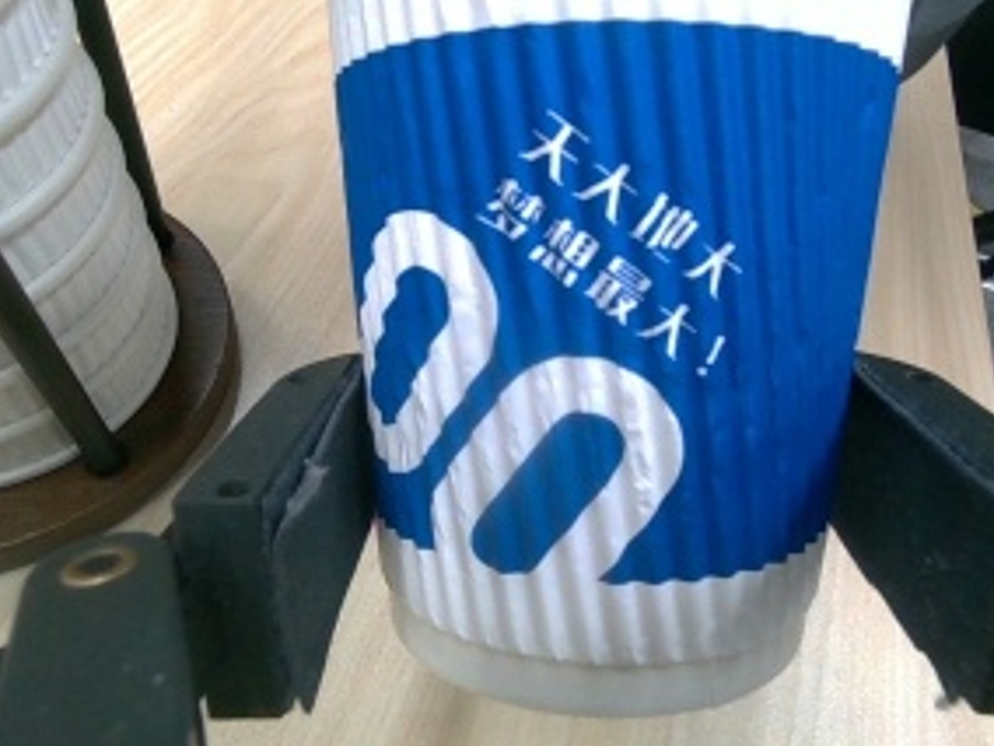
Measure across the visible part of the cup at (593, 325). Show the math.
True size ≈ 4.7 cm
Edge pixels: (362, 325), (855, 325)
Size in pixels = 855 - 362 = 493 px
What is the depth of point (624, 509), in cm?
6.6
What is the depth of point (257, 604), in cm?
6.5
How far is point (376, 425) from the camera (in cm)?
7.9
